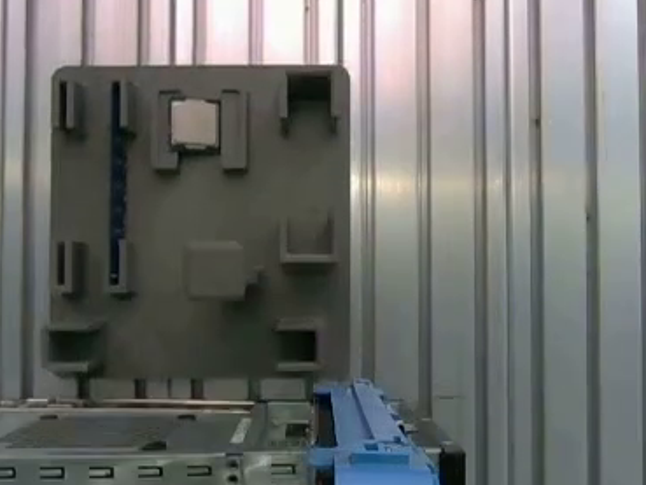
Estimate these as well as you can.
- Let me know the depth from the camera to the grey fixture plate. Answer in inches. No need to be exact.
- The grey fixture plate sits about 19 in away.
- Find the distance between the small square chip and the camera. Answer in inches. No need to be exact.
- The small square chip sits about 19 in away.
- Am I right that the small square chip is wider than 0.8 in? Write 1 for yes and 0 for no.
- 1
